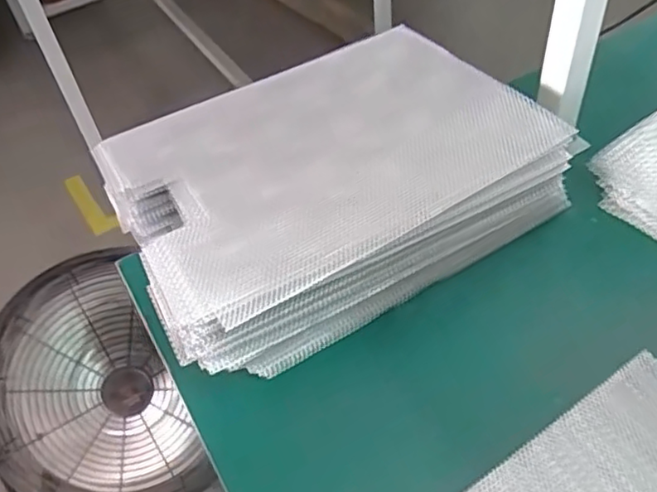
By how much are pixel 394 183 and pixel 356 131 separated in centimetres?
7.2

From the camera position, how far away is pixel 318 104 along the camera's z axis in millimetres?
573

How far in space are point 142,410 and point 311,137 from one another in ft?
2.162

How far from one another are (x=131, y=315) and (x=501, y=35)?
1.902 m

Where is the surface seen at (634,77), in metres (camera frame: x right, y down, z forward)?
(0.330, -0.182, 0.680)

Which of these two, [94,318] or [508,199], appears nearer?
[508,199]

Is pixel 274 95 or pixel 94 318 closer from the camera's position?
pixel 274 95

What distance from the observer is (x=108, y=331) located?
102.7cm

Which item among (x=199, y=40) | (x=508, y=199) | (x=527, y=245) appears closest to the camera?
(x=508, y=199)

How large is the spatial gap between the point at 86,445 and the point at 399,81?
0.767 metres

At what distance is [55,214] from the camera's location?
1821mm

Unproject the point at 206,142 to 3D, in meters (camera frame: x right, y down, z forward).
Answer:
(-0.108, -0.092, 0.566)

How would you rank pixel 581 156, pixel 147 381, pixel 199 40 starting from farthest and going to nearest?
pixel 199 40, pixel 147 381, pixel 581 156

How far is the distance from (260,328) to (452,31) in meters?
2.126

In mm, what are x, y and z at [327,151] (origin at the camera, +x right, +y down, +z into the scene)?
(-1, -80, 533)

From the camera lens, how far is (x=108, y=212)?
1834mm

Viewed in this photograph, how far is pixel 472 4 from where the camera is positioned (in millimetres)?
2278

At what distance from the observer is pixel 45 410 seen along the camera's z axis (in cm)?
98.6

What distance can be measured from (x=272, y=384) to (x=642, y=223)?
0.356 m

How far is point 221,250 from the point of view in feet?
1.549

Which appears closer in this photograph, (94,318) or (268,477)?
(268,477)

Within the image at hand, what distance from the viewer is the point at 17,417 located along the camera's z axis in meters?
0.982

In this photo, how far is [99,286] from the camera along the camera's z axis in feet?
3.383
